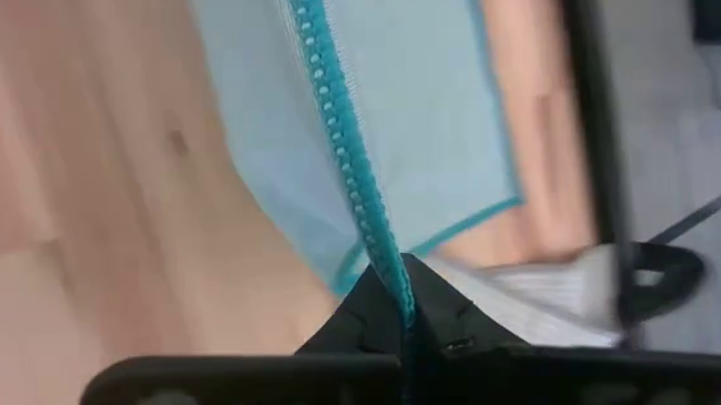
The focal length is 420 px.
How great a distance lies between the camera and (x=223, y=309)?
0.206 meters

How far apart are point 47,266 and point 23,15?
104mm

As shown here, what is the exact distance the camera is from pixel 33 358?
0.552ft

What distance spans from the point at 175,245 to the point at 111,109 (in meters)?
0.068

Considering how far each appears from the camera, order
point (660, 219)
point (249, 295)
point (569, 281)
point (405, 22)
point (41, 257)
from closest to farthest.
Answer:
1. point (41, 257)
2. point (249, 295)
3. point (405, 22)
4. point (569, 281)
5. point (660, 219)

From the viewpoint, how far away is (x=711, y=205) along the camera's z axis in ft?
7.376

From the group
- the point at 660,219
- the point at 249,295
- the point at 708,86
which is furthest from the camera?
the point at 708,86

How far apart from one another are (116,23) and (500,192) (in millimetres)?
251

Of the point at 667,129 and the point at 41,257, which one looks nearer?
the point at 41,257

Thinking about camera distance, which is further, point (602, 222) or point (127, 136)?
point (602, 222)

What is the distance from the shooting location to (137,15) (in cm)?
18.3

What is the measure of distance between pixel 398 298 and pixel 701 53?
2817 mm

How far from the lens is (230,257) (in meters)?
0.207

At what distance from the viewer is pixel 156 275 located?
0.191 metres

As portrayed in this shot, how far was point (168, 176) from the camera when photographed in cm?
19.2

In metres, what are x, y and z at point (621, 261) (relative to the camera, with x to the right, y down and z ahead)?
(0.220, 0.050, 0.353)

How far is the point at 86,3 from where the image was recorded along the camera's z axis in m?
0.174

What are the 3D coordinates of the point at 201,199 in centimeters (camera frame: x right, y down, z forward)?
(-7.8, -0.1, 19.9)

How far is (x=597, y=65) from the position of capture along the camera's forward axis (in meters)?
0.324

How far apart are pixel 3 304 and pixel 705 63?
2894mm

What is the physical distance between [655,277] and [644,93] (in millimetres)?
1956

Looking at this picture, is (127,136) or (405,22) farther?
(405,22)

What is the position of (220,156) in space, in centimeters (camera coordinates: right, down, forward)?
(-7.0, -2.3, 20.3)
